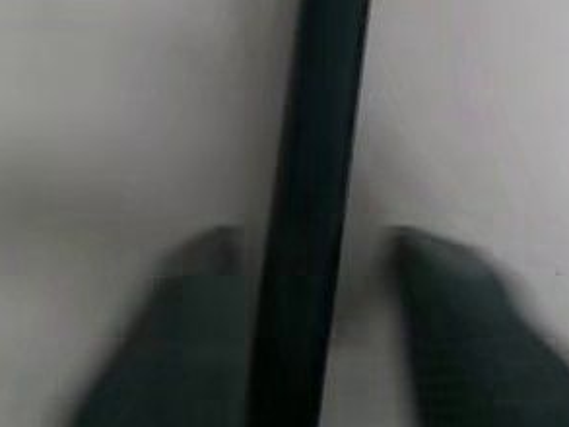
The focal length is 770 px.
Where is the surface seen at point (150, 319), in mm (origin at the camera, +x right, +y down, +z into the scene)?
(-13, 11, 76)

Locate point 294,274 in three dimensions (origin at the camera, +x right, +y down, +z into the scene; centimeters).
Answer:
(0.1, 0.7, 9.3)

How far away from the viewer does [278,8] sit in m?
0.105

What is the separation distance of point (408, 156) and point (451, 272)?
0.027m

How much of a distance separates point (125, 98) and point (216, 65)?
13 millimetres

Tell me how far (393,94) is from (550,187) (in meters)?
0.025

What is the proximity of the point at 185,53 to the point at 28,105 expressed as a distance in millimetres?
22

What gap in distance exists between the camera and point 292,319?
0.305ft

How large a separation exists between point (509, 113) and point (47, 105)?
0.063 meters

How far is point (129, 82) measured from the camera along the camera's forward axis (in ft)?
0.335

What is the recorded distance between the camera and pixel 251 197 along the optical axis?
10.4 cm

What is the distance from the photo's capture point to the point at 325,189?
3.71 inches

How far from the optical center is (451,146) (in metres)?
0.106

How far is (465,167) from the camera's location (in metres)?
0.106

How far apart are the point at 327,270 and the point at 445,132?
27 millimetres

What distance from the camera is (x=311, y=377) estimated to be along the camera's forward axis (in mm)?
94

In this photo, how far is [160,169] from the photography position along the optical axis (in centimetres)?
10.2

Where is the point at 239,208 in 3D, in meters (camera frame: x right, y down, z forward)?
(-0.006, -0.001, 0.103)
